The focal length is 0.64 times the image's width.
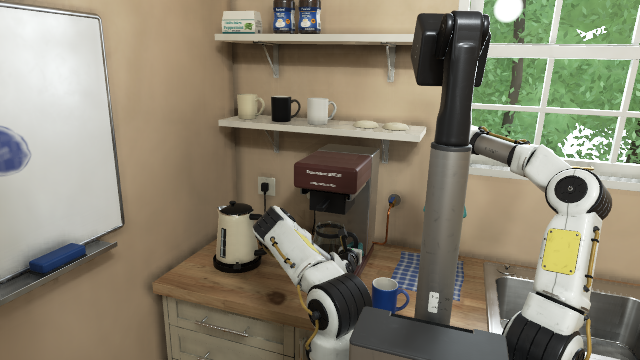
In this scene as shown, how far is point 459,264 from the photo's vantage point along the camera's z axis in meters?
1.587

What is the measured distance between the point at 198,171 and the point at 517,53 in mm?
1262

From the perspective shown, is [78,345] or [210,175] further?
[210,175]

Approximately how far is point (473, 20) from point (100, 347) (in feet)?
4.413

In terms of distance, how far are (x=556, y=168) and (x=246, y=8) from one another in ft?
4.522

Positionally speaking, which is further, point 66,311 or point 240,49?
point 240,49

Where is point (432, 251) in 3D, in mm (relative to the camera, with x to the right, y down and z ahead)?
(155, 98, 568)

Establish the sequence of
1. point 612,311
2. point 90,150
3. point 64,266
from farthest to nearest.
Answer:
point 612,311 → point 90,150 → point 64,266

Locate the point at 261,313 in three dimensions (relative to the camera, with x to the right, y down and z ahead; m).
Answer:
(-0.182, 0.416, 1.284)

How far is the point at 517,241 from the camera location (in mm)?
1576

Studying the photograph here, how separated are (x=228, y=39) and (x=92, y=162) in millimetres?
672

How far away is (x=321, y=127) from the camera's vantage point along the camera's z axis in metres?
1.494

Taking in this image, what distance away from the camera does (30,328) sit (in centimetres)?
103.6

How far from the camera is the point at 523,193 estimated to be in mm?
1525

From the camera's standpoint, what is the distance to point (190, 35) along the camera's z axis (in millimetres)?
1496

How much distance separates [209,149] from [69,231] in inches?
26.93

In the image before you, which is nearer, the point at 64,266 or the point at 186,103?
the point at 64,266

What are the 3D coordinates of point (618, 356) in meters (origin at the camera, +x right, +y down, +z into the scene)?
(0.981, 0.580, 1.355)

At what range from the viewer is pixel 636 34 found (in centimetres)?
136.3

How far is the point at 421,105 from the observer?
156.6 cm

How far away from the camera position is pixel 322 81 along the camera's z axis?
1670mm

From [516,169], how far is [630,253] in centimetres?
98.8

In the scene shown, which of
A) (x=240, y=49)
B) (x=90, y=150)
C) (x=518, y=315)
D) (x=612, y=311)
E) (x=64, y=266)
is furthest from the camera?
(x=240, y=49)
